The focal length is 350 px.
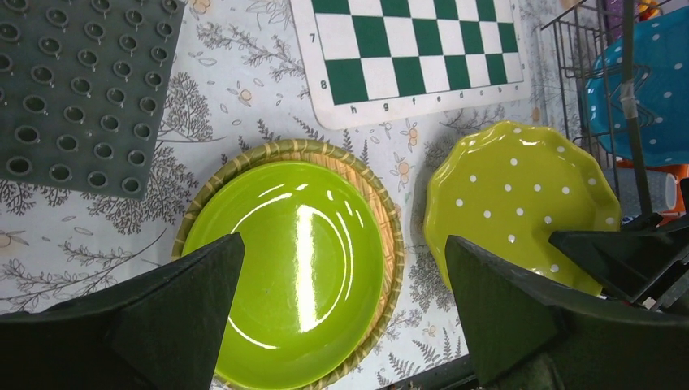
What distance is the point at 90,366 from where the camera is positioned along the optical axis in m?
0.062

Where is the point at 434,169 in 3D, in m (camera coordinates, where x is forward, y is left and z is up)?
(0.350, -0.088, 0.029)

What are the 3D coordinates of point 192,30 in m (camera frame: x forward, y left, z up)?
(0.227, 0.101, 0.110)

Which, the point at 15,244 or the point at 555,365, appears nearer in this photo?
the point at 555,365

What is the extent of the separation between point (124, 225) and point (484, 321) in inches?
7.87

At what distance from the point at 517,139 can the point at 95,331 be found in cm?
37.1

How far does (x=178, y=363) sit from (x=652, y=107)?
0.626 m

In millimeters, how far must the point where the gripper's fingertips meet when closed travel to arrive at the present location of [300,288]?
116

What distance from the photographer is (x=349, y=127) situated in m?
0.293

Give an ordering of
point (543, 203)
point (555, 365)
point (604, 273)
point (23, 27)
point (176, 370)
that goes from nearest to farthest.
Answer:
point (555, 365), point (176, 370), point (23, 27), point (604, 273), point (543, 203)

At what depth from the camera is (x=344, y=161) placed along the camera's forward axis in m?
0.266

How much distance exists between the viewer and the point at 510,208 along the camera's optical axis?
0.341m

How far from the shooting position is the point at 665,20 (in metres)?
0.448

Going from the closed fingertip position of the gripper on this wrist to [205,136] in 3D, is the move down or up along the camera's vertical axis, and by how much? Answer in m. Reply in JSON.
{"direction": "up", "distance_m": 0.060}

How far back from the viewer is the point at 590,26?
560mm

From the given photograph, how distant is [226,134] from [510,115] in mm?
347

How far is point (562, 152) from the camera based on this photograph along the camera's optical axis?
1.142 ft

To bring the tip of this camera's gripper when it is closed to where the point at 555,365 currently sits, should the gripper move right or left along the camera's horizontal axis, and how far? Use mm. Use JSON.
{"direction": "right", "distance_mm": 45}

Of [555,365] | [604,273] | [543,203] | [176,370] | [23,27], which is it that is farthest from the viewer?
[543,203]

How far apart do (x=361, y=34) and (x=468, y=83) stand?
5.76 inches

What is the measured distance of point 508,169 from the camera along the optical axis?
347 millimetres

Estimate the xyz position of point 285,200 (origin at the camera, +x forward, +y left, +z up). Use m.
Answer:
(0.240, 0.042, -0.001)

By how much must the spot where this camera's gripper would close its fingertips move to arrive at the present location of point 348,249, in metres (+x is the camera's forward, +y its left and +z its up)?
(0.122, -0.004, -0.020)

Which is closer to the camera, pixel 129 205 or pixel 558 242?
pixel 129 205

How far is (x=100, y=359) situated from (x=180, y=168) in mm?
175

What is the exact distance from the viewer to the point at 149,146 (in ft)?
0.670

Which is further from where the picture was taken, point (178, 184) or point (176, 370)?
point (178, 184)
